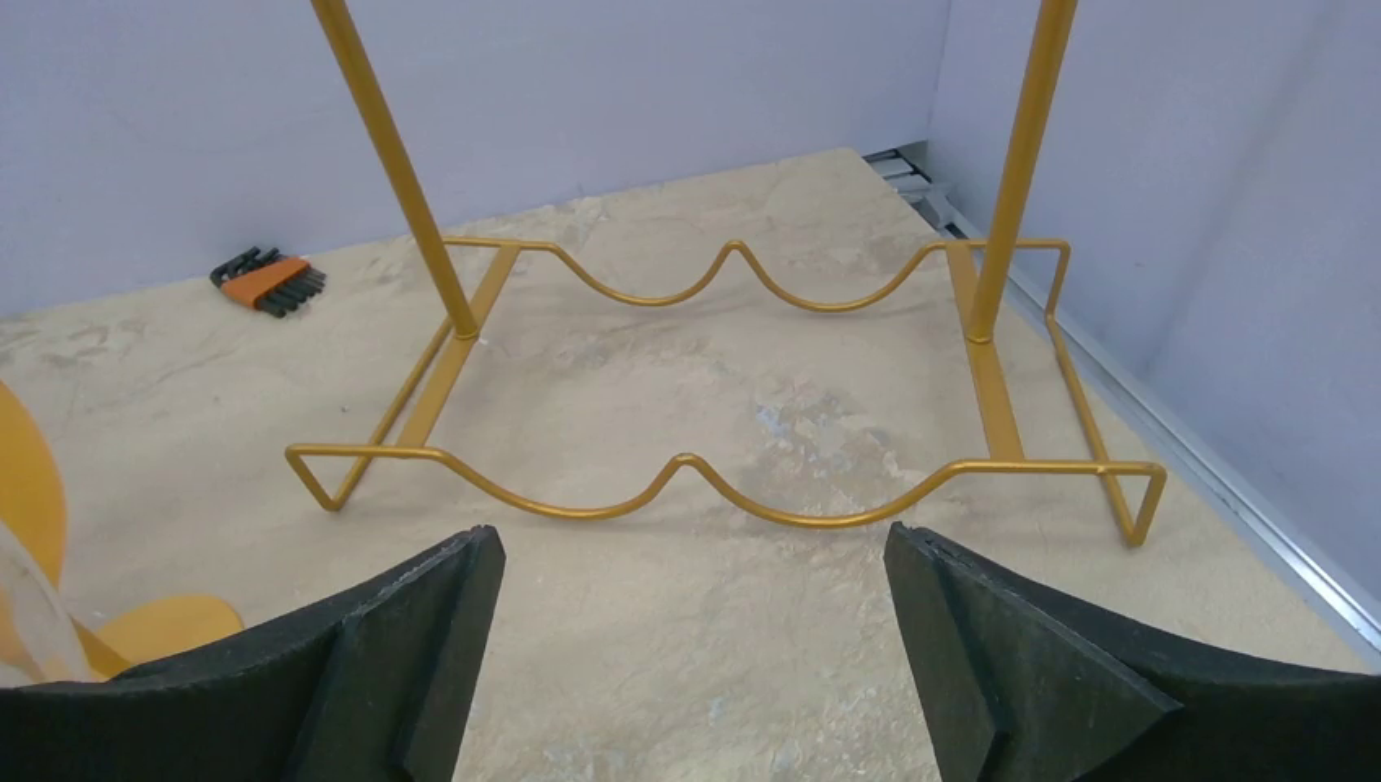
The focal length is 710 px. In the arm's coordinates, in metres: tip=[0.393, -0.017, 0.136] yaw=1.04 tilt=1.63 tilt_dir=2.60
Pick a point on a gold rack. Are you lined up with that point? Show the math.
Gold rack: at (453, 354)
Going straight down, the gripper lands at: (738, 750)
Gap right in the picture ≈ -0.119 m
Gap up in the picture ≈ 0.157 m
Picture right, in the arm's axes = (cos(yaw), sin(yaw)) = (cos(1.04), sin(1.04)) = (0.506, 0.862)
Picture up, in the arm's axes = (-sin(yaw), cos(yaw)) = (-0.862, 0.506)
Move = gap right × picture right + gap up × picture up = -0.119 × (0.506, 0.862) + 0.157 × (-0.862, 0.506) = (-0.196, -0.023) m
Target = tip + move = (0.393, -0.017) + (-0.196, -0.023) = (0.197, -0.040) m
Distance to move = √((-0.196)² + (-0.023)²) = 0.197 m
Lined up (within 0.02 m)? 0.197 ≥ 0.02, so no
